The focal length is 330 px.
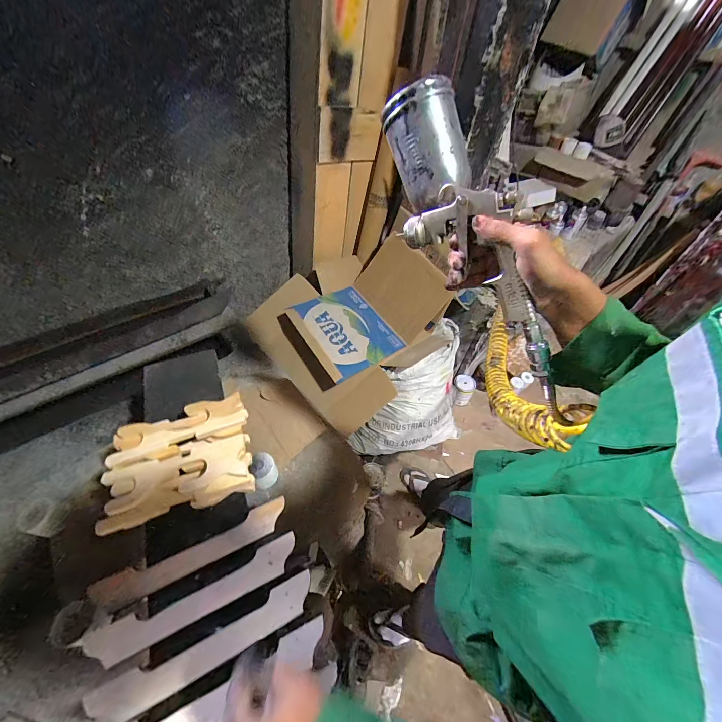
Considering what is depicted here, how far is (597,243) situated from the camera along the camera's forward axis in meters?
1.665

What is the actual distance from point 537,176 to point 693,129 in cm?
67.1

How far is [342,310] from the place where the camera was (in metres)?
1.192

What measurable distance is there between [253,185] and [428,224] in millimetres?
1069

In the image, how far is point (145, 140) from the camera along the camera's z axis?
915 mm

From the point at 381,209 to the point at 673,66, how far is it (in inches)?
55.32

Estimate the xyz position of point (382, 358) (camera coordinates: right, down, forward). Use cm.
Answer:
(7.4, -0.8, 111.2)

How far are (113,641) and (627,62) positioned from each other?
2.475 meters

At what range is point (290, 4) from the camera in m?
0.846

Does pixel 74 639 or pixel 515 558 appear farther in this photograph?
pixel 74 639

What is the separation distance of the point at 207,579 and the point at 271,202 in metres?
1.224

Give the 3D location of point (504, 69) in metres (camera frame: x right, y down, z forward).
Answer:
(0.345, -0.704, 0.789)

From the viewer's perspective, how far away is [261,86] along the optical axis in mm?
1013

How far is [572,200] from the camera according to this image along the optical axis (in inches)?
62.86

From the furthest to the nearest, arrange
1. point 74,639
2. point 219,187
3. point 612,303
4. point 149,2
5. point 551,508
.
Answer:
point 219,187, point 149,2, point 74,639, point 612,303, point 551,508

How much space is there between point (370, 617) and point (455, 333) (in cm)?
99.1

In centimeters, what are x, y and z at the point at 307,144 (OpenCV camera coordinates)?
(-18.2, -74.2, 111.9)

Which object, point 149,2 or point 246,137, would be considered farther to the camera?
point 246,137

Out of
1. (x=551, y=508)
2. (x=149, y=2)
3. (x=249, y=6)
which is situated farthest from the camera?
(x=249, y=6)

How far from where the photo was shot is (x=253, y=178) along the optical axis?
1.171 meters

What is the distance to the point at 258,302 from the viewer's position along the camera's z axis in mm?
1468

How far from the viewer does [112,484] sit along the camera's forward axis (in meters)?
0.531
